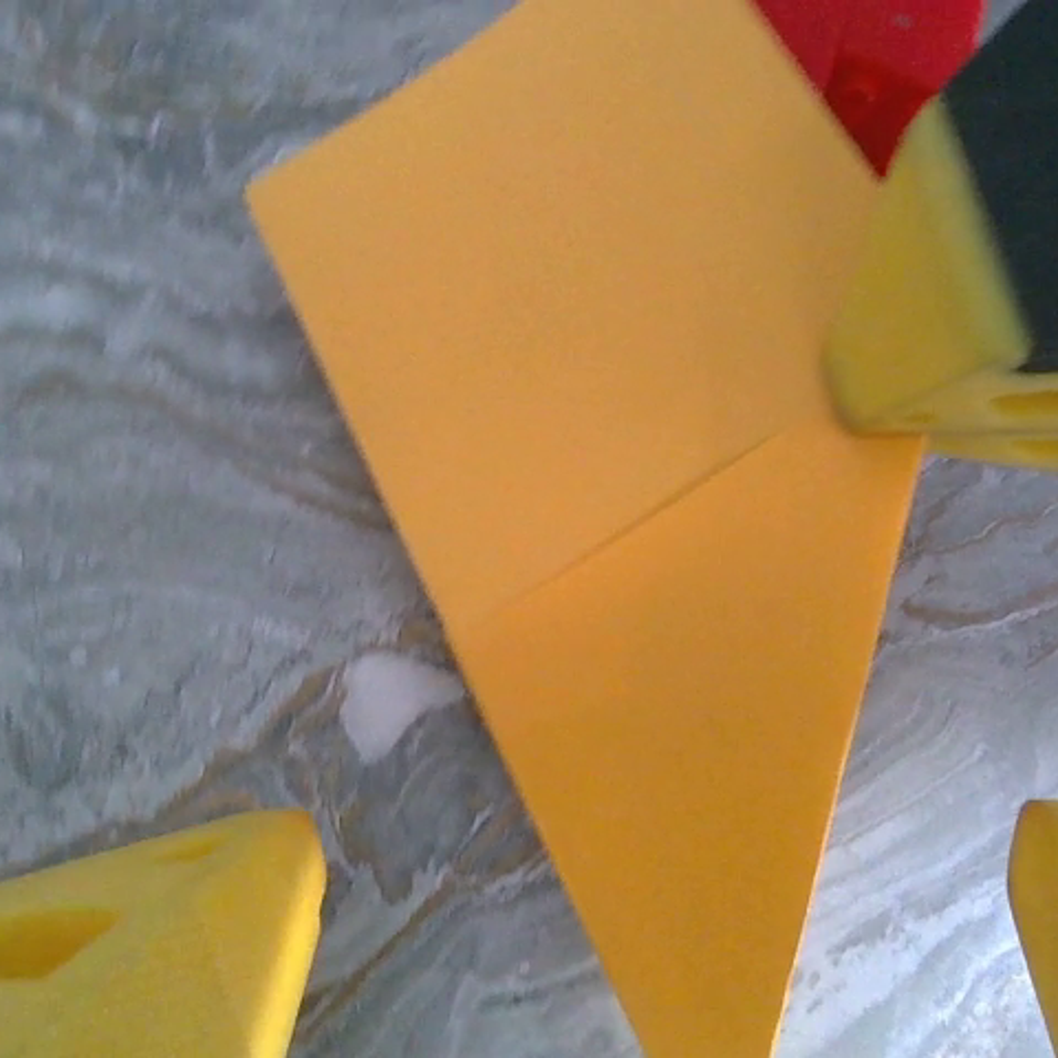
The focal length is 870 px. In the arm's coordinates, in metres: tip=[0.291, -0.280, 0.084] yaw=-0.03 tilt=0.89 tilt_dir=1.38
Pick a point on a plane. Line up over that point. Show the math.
Plane: at (640, 554)
Going straight down, the gripper lands at: (609, 875)
Gap right in the picture ≈ 0.002 m
Gap up in the picture ≈ 0.046 m
Picture right, in the arm's axes = (cos(yaw), sin(yaw)) = (cos(-0.03), sin(-0.03)) = (1.000, -0.030)
Picture up, in the arm's axes = (-sin(yaw), cos(yaw)) = (0.030, 1.000)
Move = gap right × picture right + gap up × picture up = 0.002 × (1.000, -0.030) + 0.046 × (0.030, 1.000) = (0.003, 0.046) m
Goal = tip + move = (0.291, -0.280) + (0.003, 0.046) = (0.294, -0.234) m
Length of the move = √(0.003² + 0.046²) = 0.046 m
Lined up before moving (within 0.02 m)? 0.046 ≥ 0.02, so no
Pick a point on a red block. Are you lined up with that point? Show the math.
Red block: at (871, 54)
Going straight down, the gripper lands at: (609, 875)
Gap right in the picture ≈ 0.056 m
Gap up in the picture ≈ 0.177 m
Picture right, in the arm's axes = (cos(yaw), sin(yaw)) = (cos(-0.03), sin(-0.03)) = (1.000, -0.030)
Picture up, in the arm's axes = (-sin(yaw), cos(yaw)) = (0.030, 1.000)
Move = gap right × picture right + gap up × picture up = 0.056 × (1.000, -0.030) + 0.177 × (0.030, 1.000) = (0.061, 0.175) m
Goal = tip + move = (0.291, -0.280) + (0.061, 0.175) = (0.352, -0.105) m
Length of the move = √(0.061² + 0.175²) = 0.185 m
Lined up (within 0.02 m)? 0.185 ≥ 0.02, so no
